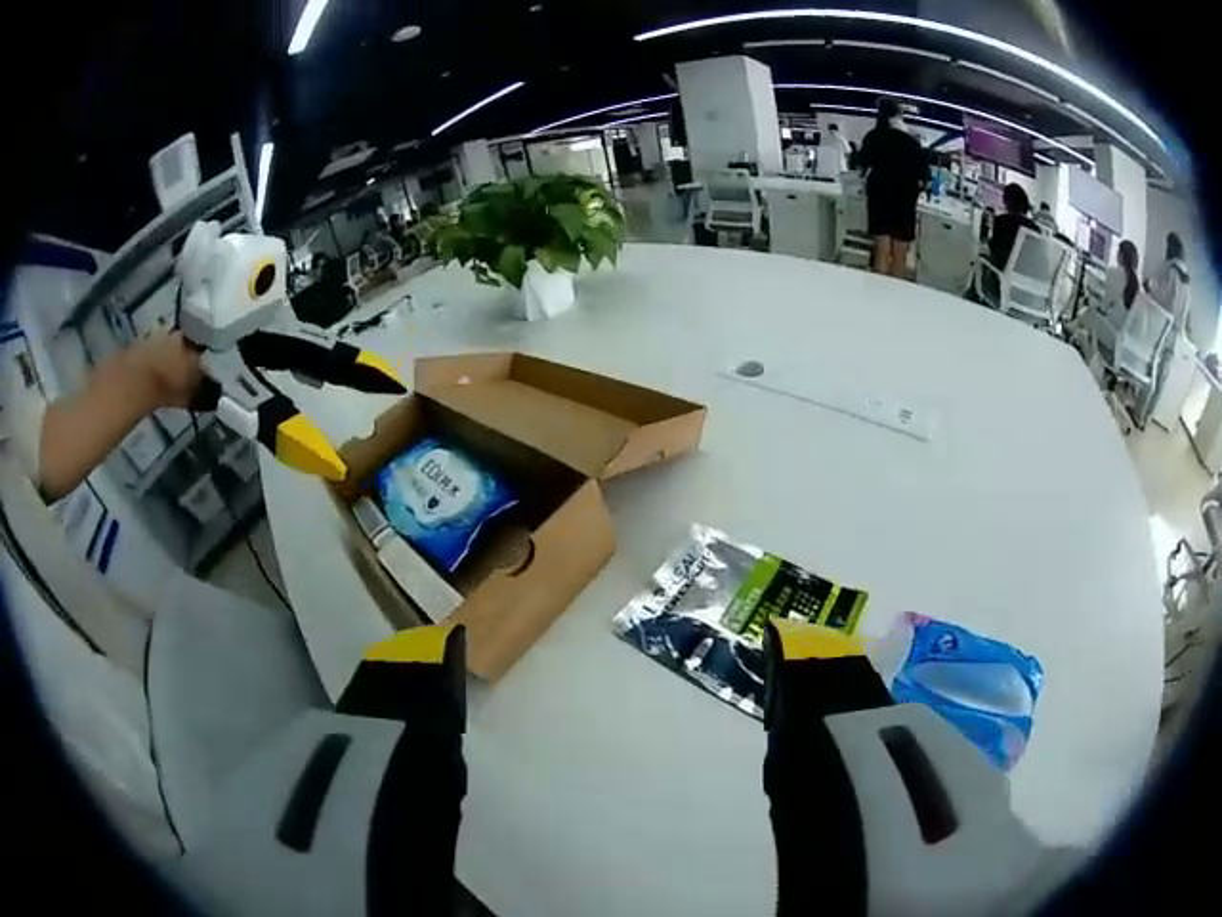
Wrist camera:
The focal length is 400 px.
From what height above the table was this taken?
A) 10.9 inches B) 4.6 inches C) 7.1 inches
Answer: A
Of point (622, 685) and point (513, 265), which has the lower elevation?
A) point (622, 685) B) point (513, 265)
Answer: A
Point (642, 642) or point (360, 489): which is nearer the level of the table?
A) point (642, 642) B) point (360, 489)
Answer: A
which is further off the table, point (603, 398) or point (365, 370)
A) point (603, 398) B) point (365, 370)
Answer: B
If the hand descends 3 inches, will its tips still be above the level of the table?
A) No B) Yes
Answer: B
